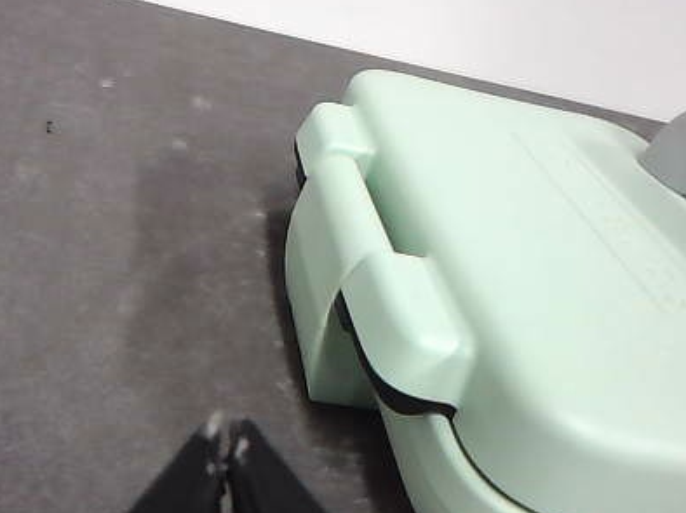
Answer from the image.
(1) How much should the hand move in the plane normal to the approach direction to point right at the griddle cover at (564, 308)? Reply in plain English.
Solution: The gripper should go 10.2 cm to the right and 2.8 cm down.
